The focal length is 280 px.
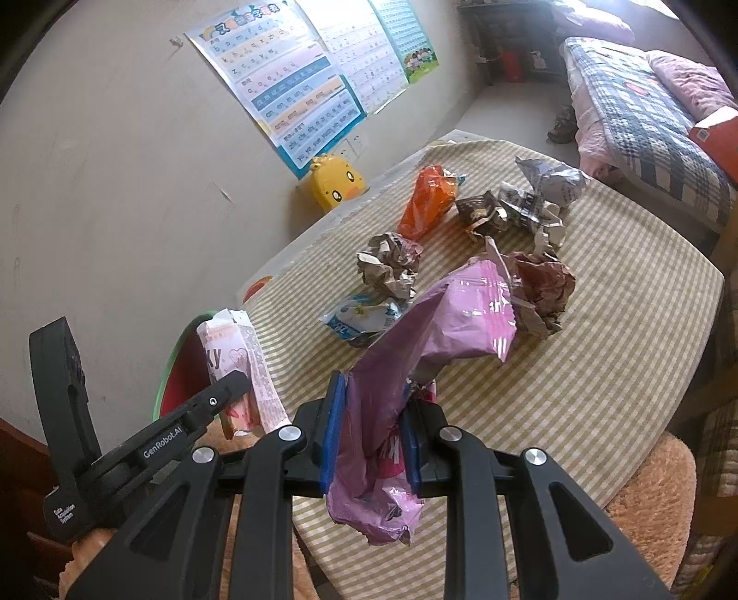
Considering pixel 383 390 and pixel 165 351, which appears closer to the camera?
pixel 383 390

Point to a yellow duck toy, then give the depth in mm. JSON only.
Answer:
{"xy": [336, 183], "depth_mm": 760}

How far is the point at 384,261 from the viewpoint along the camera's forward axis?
0.895 feet

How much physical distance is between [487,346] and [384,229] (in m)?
0.33

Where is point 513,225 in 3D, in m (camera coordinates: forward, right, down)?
(0.296, 0.171, -0.102)

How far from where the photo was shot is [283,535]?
4.5 centimetres

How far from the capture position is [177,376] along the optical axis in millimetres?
440

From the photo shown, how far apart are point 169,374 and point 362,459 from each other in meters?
0.49

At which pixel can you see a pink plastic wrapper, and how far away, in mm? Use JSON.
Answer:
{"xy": [442, 323], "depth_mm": 86}

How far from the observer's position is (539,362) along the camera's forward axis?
0.21 meters

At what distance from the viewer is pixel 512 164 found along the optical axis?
347 millimetres

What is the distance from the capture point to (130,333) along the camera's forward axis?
48.4 cm

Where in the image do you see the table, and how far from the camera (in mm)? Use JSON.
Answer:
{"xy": [599, 369], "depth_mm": 183}

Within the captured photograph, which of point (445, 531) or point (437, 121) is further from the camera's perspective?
point (437, 121)

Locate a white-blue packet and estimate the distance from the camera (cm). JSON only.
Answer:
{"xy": [364, 318], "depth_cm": 27.6}

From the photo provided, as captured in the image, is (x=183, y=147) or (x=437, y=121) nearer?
(x=183, y=147)

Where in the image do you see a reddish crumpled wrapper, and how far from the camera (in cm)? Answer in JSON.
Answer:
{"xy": [544, 286], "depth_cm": 20.4}

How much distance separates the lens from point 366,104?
83.7 centimetres

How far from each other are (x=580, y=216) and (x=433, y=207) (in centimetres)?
18.9

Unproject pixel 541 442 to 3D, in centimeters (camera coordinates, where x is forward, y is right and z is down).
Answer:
(17.9, 13.8, 10.5)

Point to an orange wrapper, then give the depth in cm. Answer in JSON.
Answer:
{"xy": [426, 198], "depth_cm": 31.3}

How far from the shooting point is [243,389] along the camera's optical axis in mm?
183

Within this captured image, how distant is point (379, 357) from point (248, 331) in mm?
144
